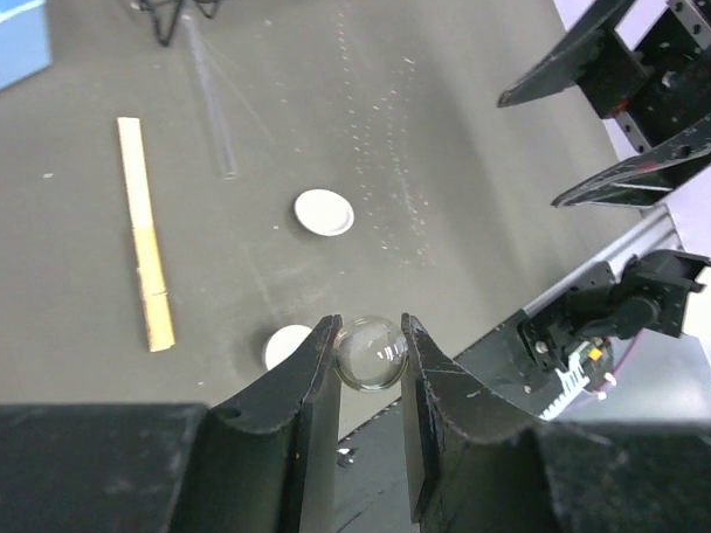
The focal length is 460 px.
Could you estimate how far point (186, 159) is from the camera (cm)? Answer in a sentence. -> From where the picture was taken, point (186, 159) is about 37.4 cm away.
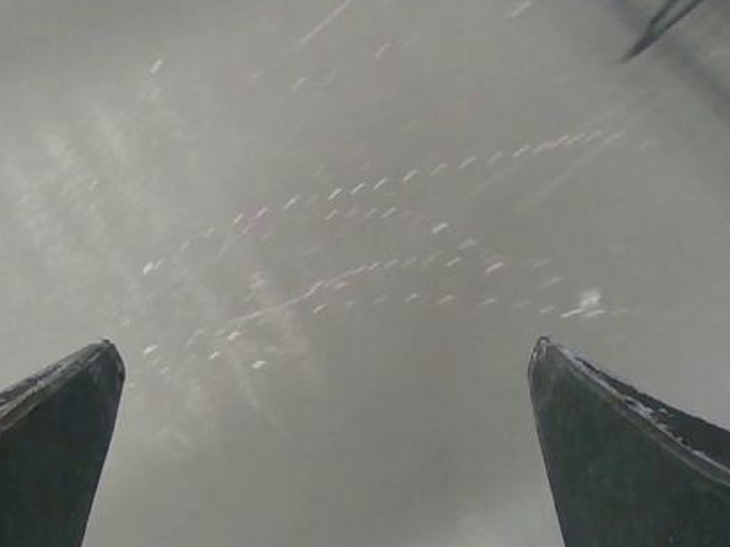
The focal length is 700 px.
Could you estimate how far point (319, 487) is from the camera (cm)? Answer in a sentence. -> From where the picture was taken, point (319, 487) is about 32.8 cm away.
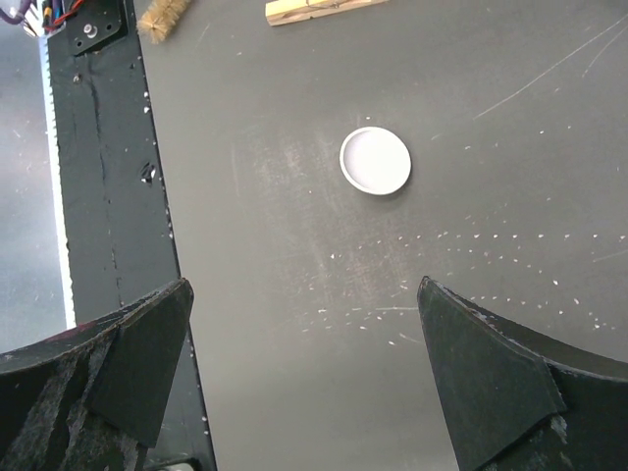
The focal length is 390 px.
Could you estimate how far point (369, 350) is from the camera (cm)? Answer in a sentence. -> From where the picture was taken, point (369, 350) is about 27.2 cm away.
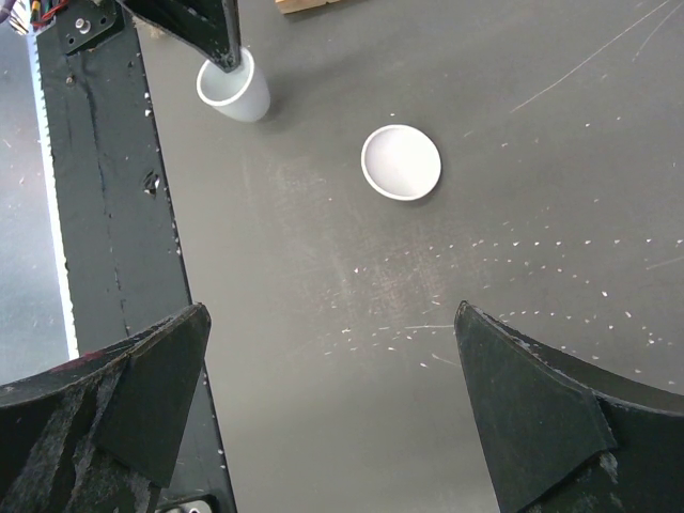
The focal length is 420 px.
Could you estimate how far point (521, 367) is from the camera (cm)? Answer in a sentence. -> From where the picture was taken, point (521, 367) is about 9.8 cm away.
